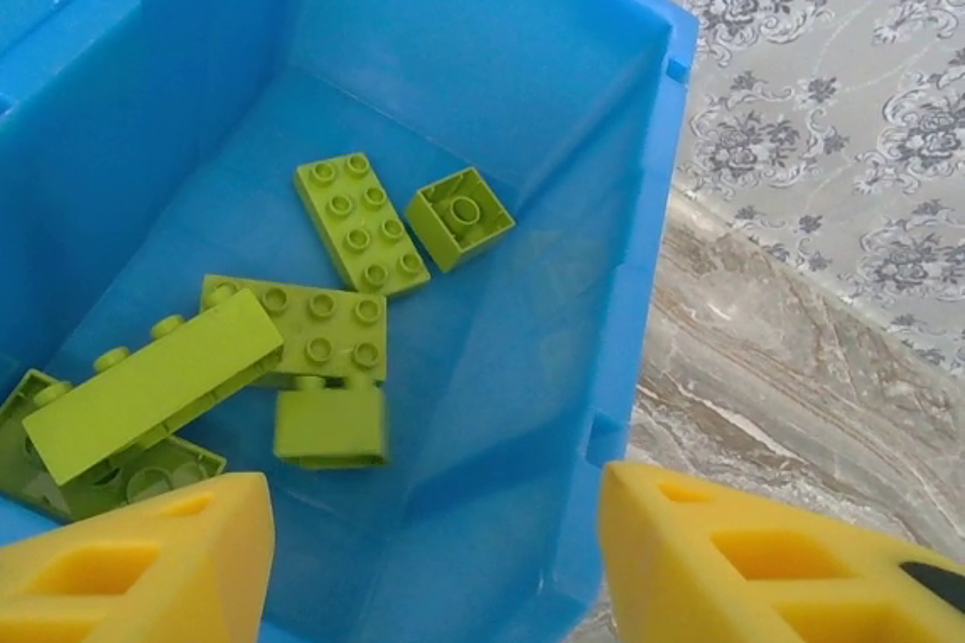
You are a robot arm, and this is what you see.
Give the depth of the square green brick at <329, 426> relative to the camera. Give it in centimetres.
approx. 21 centimetres
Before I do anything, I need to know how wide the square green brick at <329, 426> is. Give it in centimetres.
approx. 3 centimetres
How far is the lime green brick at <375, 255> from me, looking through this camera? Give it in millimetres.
approx. 258 millimetres
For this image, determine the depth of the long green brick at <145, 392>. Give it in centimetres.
approx. 17 centimetres
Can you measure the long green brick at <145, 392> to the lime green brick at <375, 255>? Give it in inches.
approx. 4 inches
